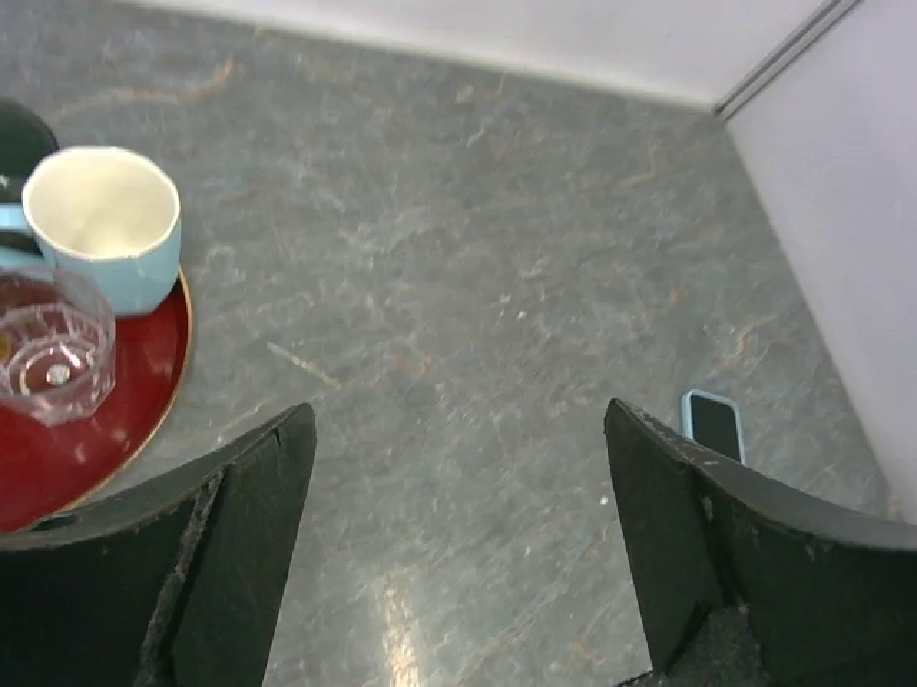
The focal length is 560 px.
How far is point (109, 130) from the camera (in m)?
0.48
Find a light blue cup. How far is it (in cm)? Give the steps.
Position in the image: (103, 222)
Edge pixels: (71, 269), (154, 163)
Span in pixels = sqrt((154 - 71)**2 + (269 - 163)**2) = 135 px
Real span ~ 8.5 cm
Distance from the camera = focal length * real span / span in pixels = 560 * 8.5 / 135 = 35.3 cm
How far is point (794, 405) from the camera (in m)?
0.71
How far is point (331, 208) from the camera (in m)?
0.54
